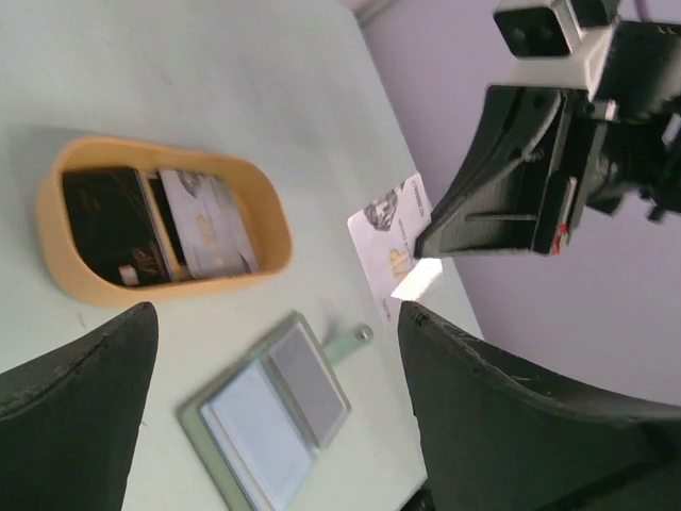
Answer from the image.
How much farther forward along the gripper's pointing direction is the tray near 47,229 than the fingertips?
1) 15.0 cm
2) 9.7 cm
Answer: 2)
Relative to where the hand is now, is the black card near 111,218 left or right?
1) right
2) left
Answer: 2)
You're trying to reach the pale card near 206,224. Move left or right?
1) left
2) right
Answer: 1)
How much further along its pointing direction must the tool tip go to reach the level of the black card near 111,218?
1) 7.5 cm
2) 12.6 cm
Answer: 2)
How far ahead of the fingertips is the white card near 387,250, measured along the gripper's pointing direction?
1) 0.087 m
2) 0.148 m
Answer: 1)
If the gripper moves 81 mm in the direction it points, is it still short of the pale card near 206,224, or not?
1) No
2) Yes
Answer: 2)
